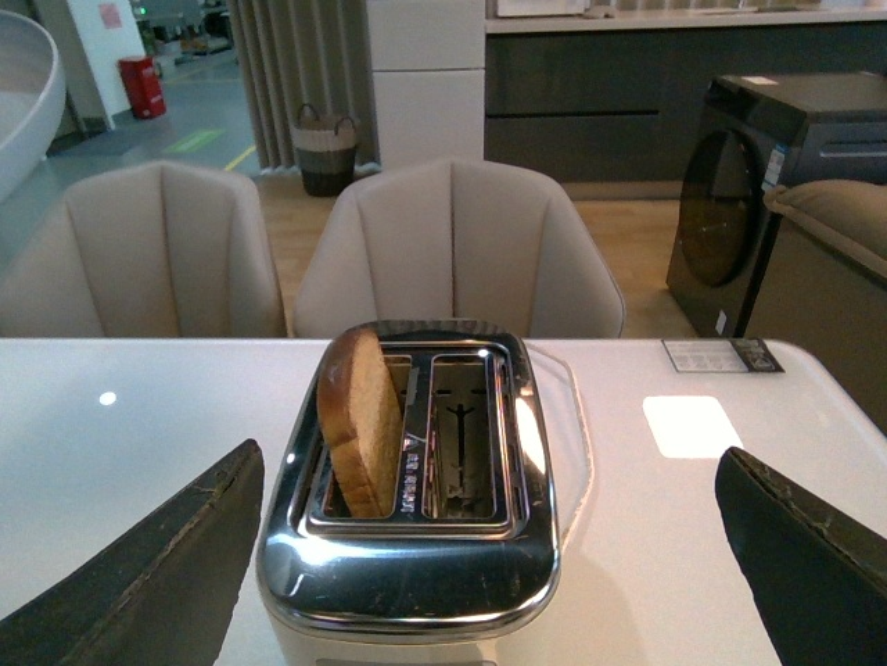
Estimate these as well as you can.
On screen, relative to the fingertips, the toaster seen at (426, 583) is lower.
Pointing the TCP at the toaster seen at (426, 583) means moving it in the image down.
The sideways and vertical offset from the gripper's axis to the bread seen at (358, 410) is 2.2 in left and 4.8 in down.
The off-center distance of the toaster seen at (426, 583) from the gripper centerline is 0.6 in left.
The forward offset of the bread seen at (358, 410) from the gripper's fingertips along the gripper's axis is 6.8 in.
